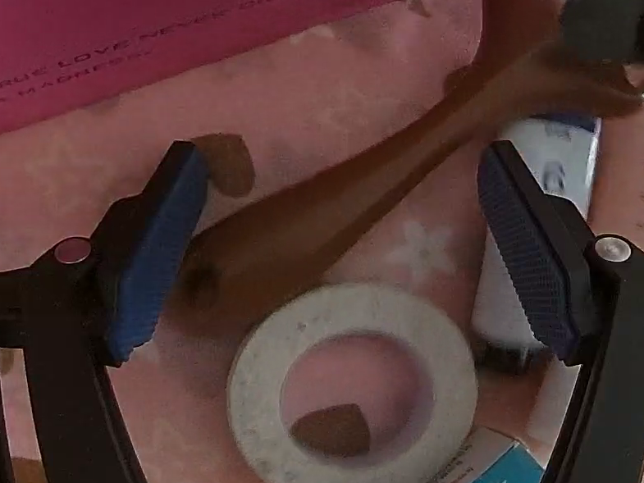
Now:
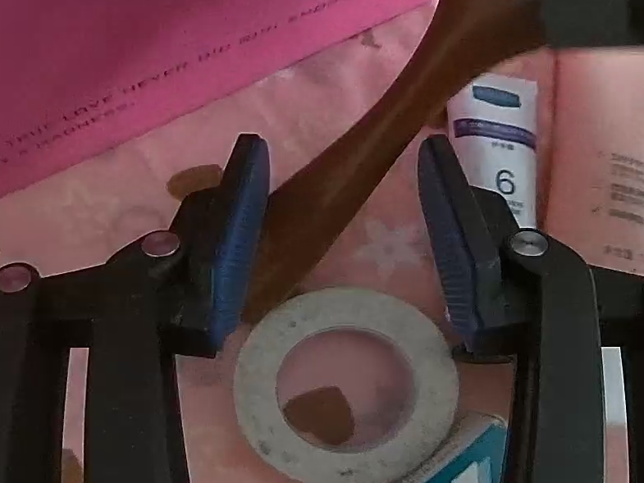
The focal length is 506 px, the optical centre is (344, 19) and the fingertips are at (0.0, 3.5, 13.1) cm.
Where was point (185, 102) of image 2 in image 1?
[206, 53]
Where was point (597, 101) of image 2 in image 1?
out of view
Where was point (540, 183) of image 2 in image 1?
[590, 195]
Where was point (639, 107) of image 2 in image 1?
out of view
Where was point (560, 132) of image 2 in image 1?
[612, 144]
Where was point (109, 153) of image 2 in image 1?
[108, 107]
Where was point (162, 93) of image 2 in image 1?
[178, 42]
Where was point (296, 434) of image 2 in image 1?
[302, 449]
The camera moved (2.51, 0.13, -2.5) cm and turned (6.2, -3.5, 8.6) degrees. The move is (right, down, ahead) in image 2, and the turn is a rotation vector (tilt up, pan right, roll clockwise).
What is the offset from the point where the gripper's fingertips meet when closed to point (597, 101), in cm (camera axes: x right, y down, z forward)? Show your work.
In image 1: out of view, so can't triangulate
Depth ≈ 16.1 cm
Right of the camera ≈ 8.9 cm
Down from the camera ≈ 2.9 cm
From the fingertips = (right, down, depth) − fingertips = (8.9, 2.9, 16.1) − (0.0, 3.5, 13.1) = (8.9, -0.6, 3.0) cm
If I closed now, would that point be between the fingertips? no
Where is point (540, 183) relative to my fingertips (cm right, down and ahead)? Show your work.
In image 1: (590, 195)
Lens distortion: too large to triangulate
Depth ≈ 15.1 cm
Right of the camera ≈ 6.4 cm
Down from the camera ≈ 5.4 cm
From the fingertips = (right, down, depth) − fingertips = (6.4, 5.4, 15.1) − (0.0, 3.5, 13.1) = (6.4, 1.9, 2.0) cm
If I closed now, would that point be between the fingertips? no
